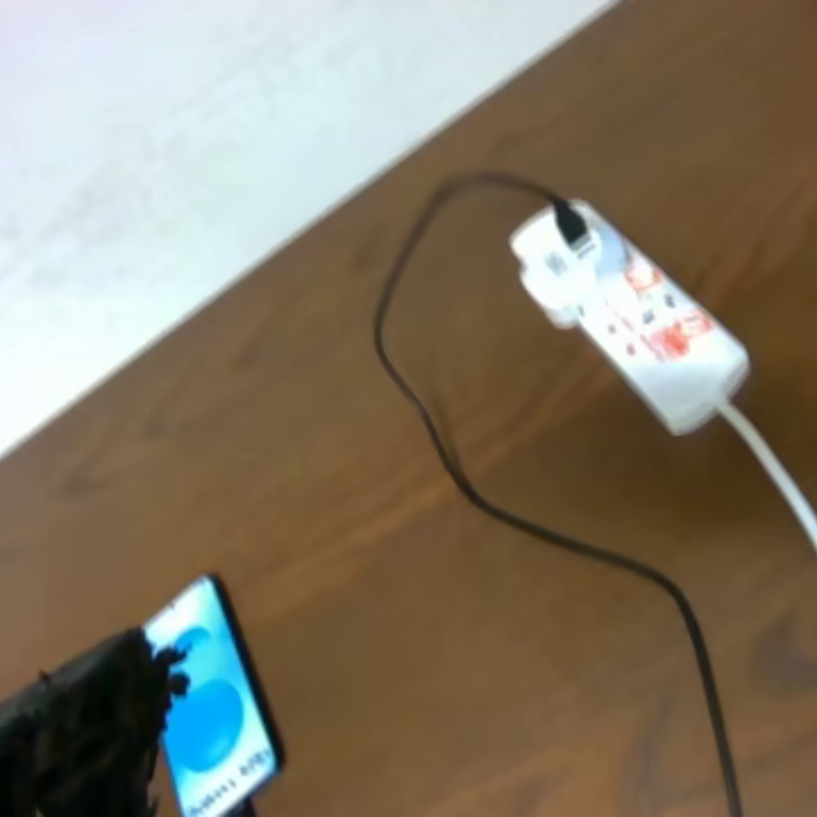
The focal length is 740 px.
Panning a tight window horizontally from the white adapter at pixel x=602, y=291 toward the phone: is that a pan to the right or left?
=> left
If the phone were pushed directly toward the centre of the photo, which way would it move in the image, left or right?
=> right
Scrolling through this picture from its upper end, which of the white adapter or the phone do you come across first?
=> the white adapter
